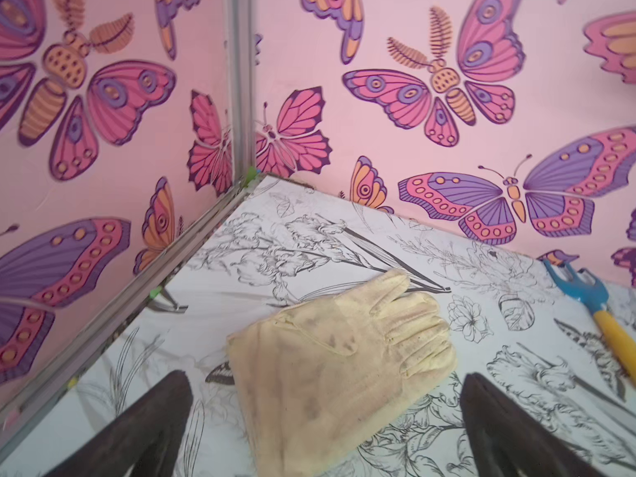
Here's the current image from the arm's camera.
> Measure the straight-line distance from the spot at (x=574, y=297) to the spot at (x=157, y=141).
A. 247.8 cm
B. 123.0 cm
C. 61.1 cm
C. 61.1 cm
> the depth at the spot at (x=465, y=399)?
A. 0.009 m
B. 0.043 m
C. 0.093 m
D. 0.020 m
C. 0.093 m
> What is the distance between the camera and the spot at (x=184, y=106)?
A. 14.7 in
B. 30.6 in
A. 14.7 in
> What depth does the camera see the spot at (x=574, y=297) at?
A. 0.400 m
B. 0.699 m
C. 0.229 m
A. 0.400 m
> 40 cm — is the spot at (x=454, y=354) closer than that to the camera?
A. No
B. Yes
B. Yes
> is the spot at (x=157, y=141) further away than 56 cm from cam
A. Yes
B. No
B. No
